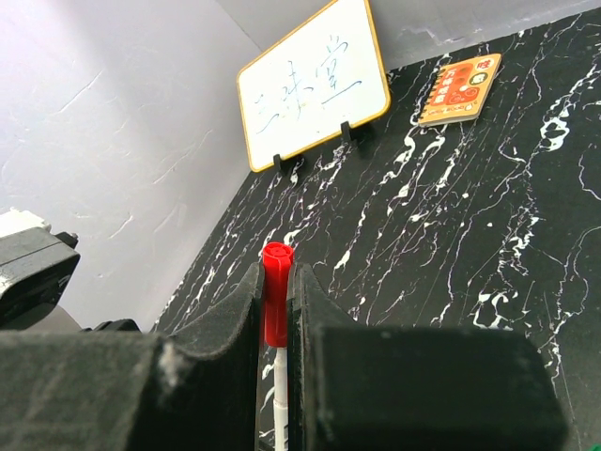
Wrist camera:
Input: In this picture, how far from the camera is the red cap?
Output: Approximately 0.139 m.
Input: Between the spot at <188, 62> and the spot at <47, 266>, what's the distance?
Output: Best guess: 0.670 m.
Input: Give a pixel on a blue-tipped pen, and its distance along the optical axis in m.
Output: I can't spot any blue-tipped pen.
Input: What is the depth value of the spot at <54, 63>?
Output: Roughly 0.594 m.
